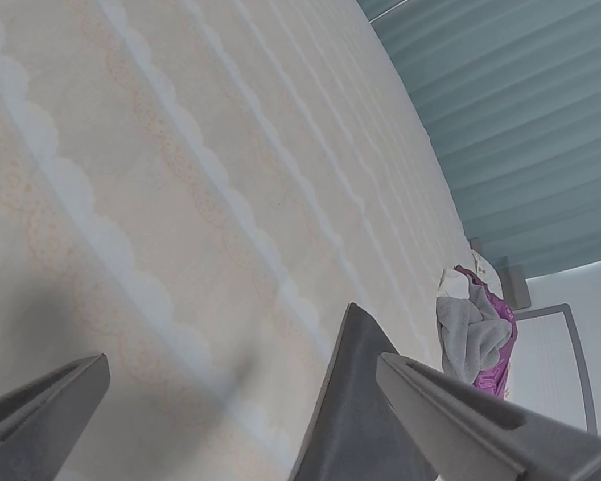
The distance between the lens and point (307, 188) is 9.4 in.
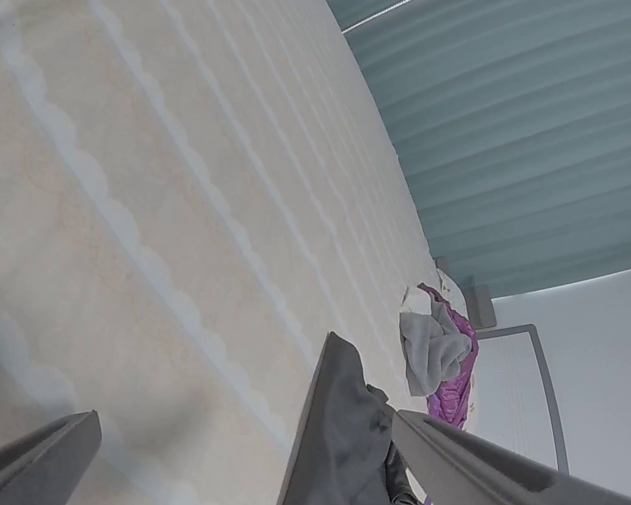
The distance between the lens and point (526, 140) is 56.2 in.
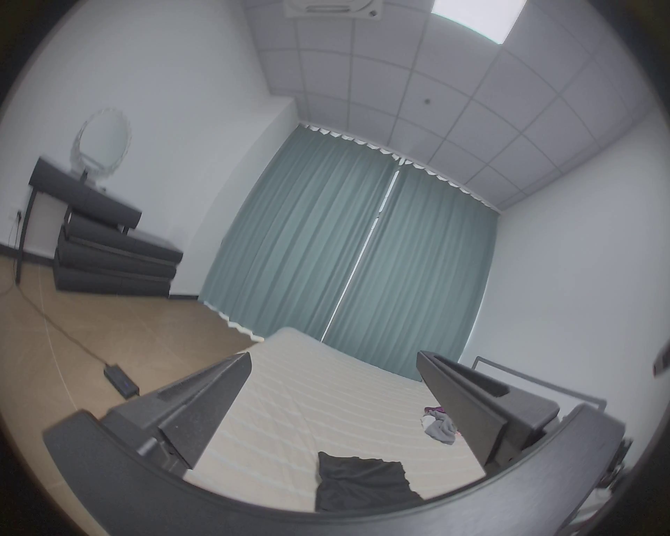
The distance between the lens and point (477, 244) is 78.3 in.
